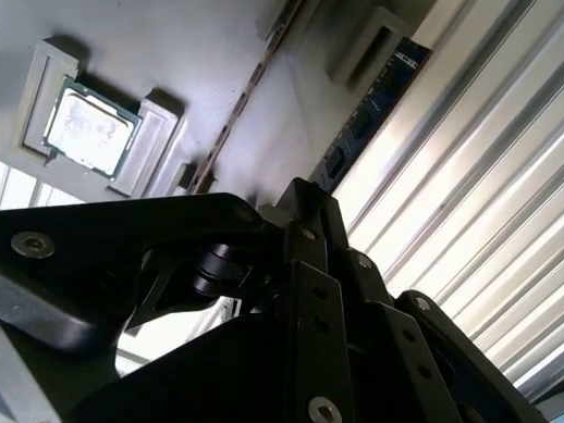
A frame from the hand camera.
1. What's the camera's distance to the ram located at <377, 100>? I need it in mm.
roughly 144mm
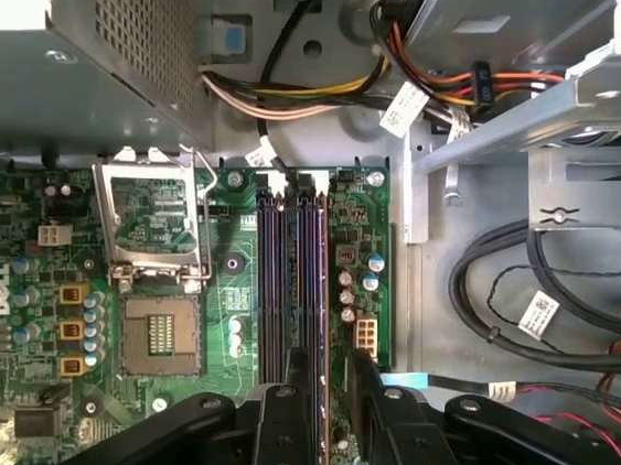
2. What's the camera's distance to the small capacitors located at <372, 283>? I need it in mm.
roughly 218mm
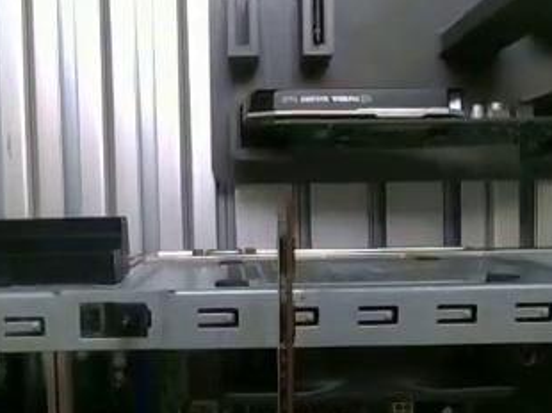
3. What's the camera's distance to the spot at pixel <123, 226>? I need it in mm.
roughly 230mm
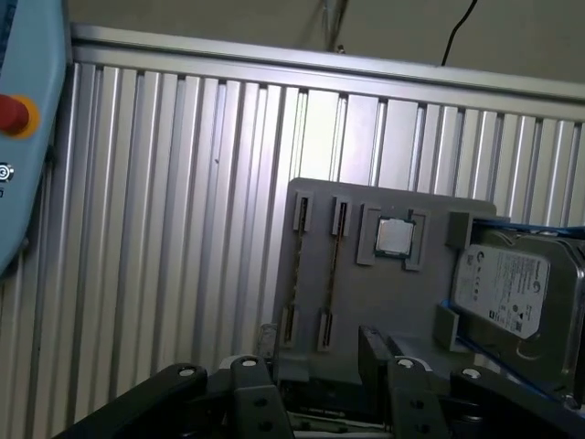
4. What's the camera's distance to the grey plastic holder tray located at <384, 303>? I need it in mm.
roughly 355mm
